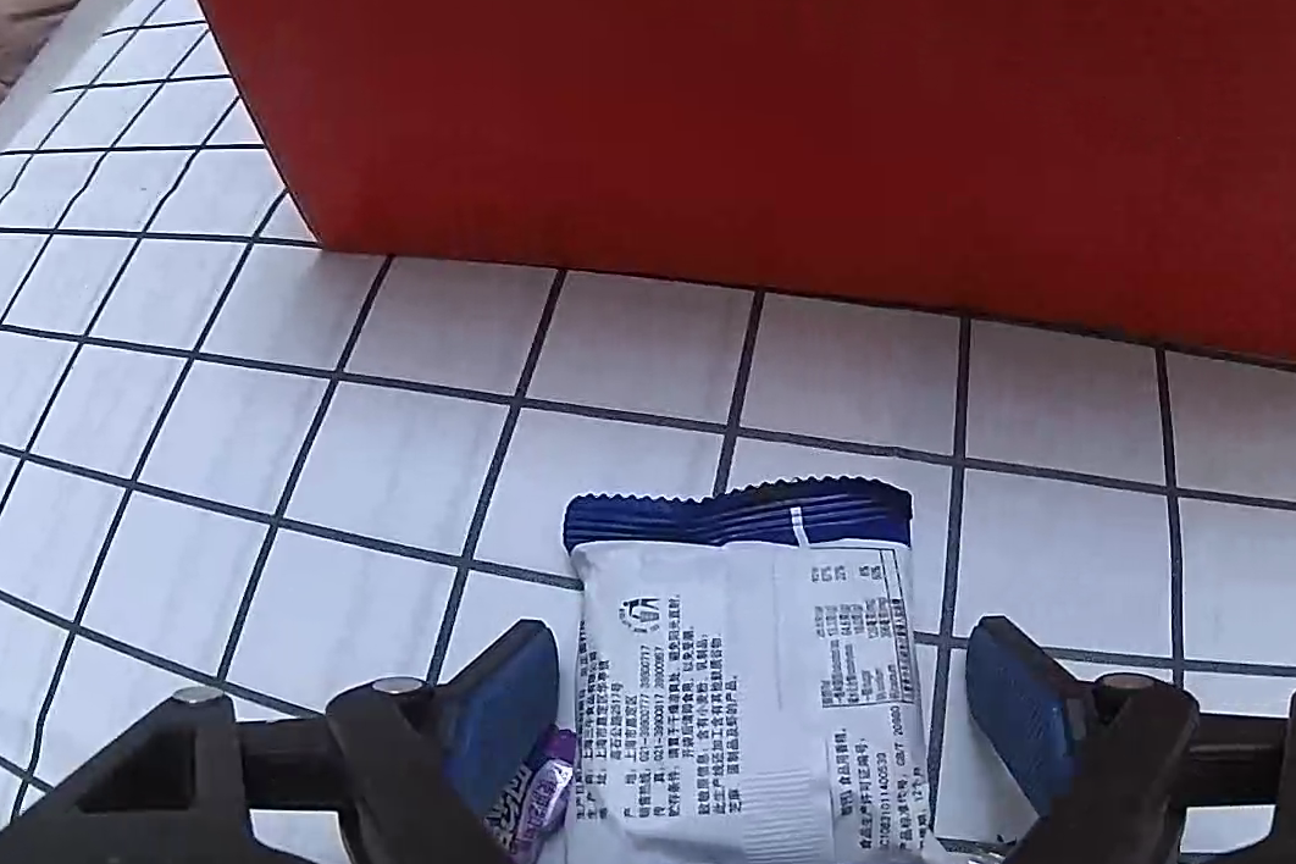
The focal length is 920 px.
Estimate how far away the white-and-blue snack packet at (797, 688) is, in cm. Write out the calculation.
Actual size ~ 5.8 cm
Endpoints: (571, 689), (922, 688)
Apparent size = sqrt((922 - 571)**2 + (689 - 688)**2) = 351 px
Distance = focal length * actual size / apparent size = 920 * 5.8 / 351 = 15.2 cm
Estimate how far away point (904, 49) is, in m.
0.14
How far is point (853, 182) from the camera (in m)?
0.17
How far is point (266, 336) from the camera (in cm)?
20.3
